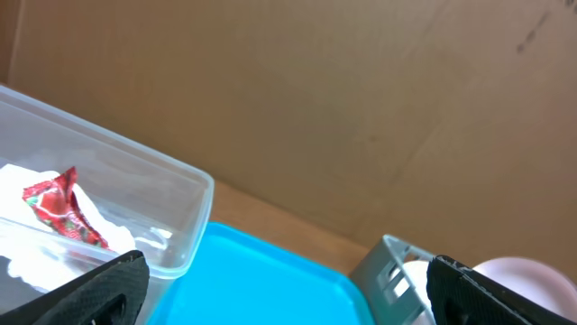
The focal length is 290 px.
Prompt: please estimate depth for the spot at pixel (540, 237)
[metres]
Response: 0.729 m.

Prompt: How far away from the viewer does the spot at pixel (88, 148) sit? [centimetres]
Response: 35.7 cm.

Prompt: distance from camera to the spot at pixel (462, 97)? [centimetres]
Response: 58.8 cm.

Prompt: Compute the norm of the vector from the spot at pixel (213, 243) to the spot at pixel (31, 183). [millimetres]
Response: 225 mm.

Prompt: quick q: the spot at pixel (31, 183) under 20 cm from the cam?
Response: No.

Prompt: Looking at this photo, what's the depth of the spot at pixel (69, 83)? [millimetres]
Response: 547 mm.

